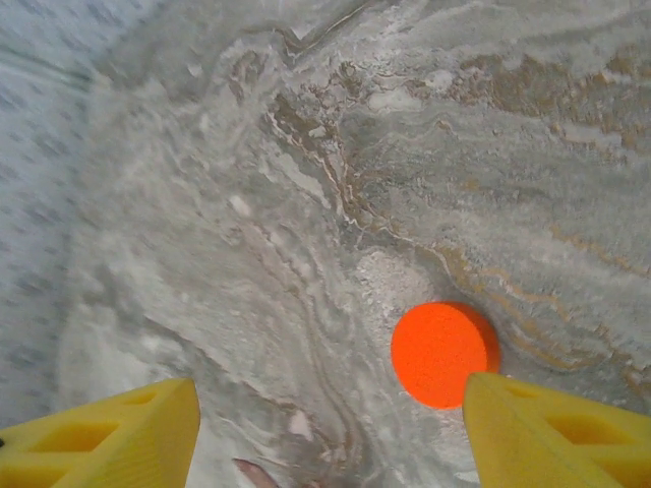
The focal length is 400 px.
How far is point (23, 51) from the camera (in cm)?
61.3
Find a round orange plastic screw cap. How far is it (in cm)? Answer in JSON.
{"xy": [444, 343], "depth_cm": 18.9}
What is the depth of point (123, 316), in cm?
47.1
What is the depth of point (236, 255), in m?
0.334
